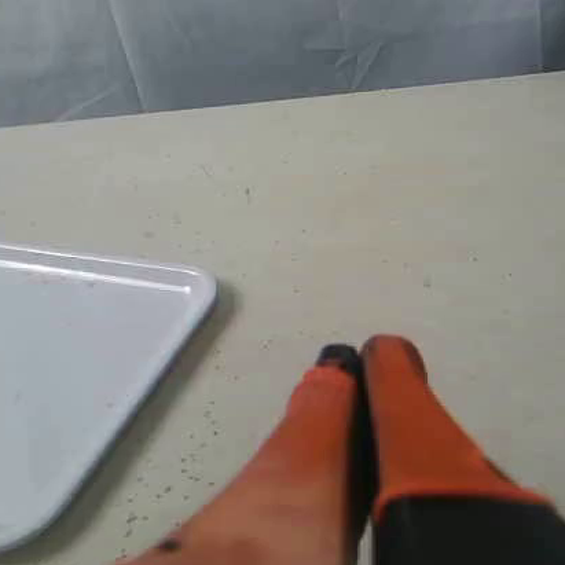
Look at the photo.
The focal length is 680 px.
Operator: How far in the gripper's pointing direction does the tray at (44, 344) lie beyond the fingertips? Measure in cm.
Robot: 24.9 centimetres
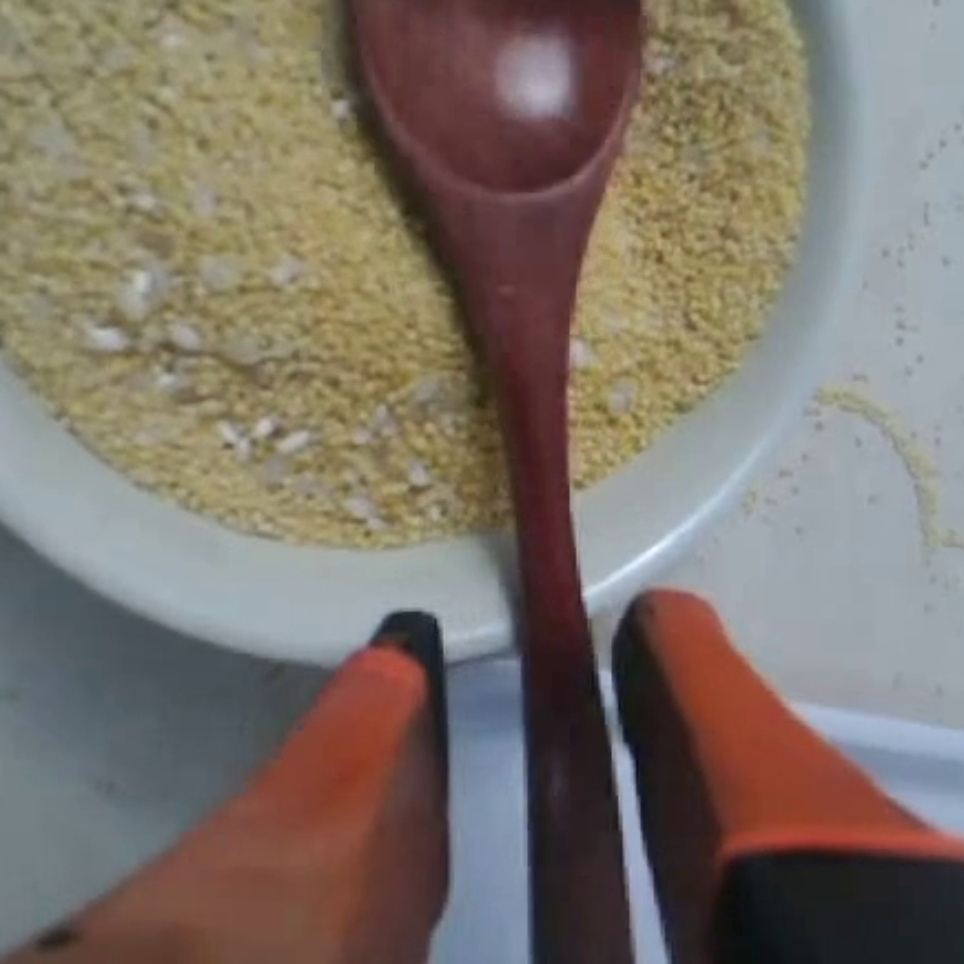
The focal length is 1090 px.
Operator: How far in the gripper's pointing direction does the grain at (187, 251) lie beyond the fingertips? Measure in cm.
Robot: 2.5 centimetres
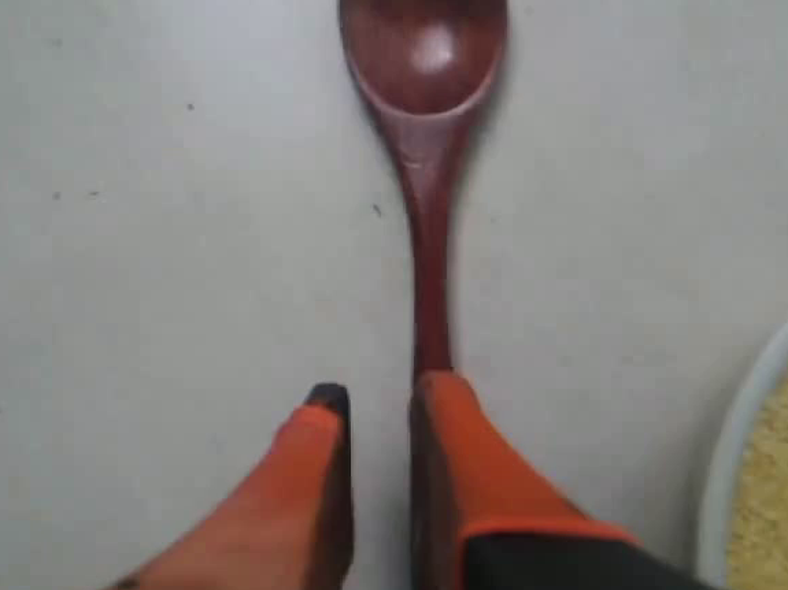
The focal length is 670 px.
Operator: How far in the gripper's pointing direction does the spoon lie beyond the fingertips? Measure in cm.
Robot: 6.8 centimetres
